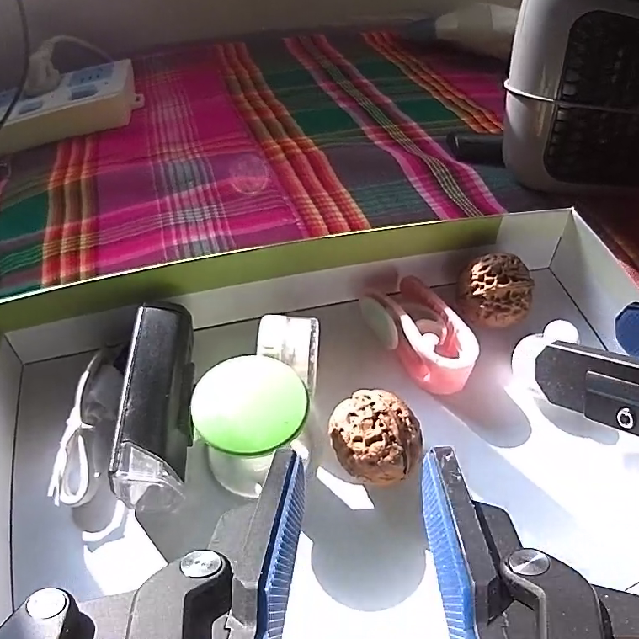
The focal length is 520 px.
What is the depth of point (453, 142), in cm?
30.0
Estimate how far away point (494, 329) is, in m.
0.207
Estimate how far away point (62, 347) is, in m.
0.177
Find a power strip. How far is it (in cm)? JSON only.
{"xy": [93, 98], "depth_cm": 28.7}
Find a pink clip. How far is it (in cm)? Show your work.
Location: (429, 338)
Opposite edges: (390, 294), (466, 382)
Span in pixels = sqrt((466 - 390)^2 + (382 - 294)^2) = 116 px
True span: about 4.2 cm
Distance = focal length * true span / span in pixels = 520 * 4.2 / 116 = 18.8 cm
